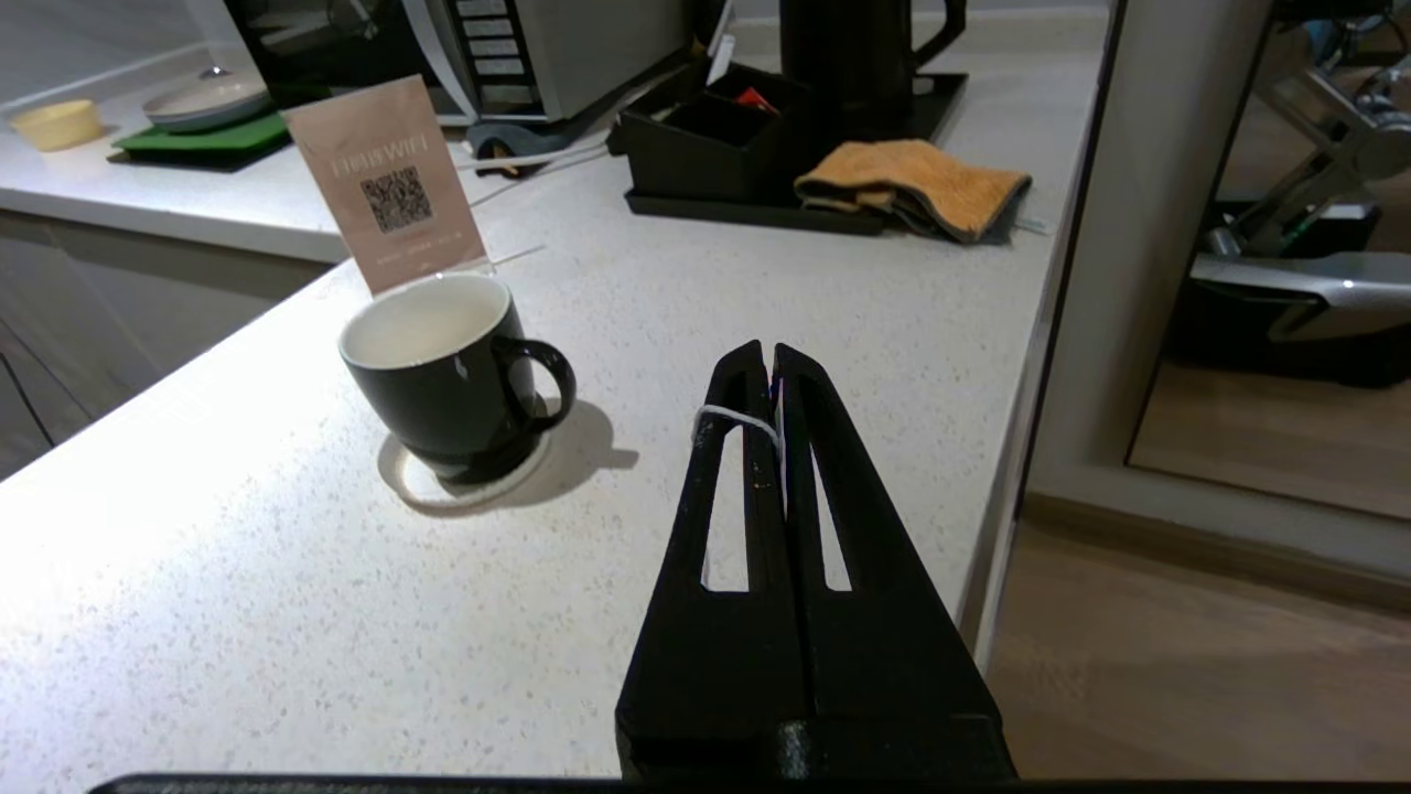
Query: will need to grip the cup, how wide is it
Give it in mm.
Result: approximately 121 mm
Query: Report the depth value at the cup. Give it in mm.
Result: approximately 366 mm
